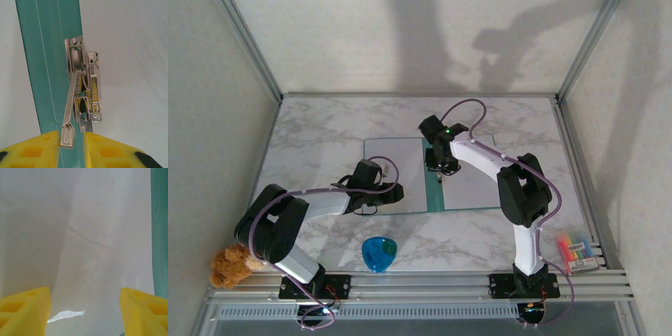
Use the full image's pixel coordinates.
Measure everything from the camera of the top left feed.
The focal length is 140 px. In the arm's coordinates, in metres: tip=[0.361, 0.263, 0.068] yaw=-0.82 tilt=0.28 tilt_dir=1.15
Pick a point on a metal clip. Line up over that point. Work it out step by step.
Metal clip: at (90, 87)
Going straight down, the gripper lands at: (71, 138)
Gap right in the picture ≈ 0.013 m
Gap up in the picture ≈ 0.027 m
Picture right, in the arm's axes = (cos(yaw), sin(yaw)) = (cos(-0.82), sin(-0.82)) = (0.682, -0.731)
Picture up, in the arm's axes = (-sin(yaw), cos(yaw)) = (0.731, 0.682)
Move = gap right × picture right + gap up × picture up = 0.013 × (0.682, -0.731) + 0.027 × (0.731, 0.682) = (0.029, 0.009) m
Target = tip + move = (0.361, 0.263) + (0.029, 0.009) = (0.390, 0.272) m
Length of the move = √(0.029² + 0.009²) = 0.030 m
Lined up already (within 0.02 m)? 0.030 ≥ 0.02, so no
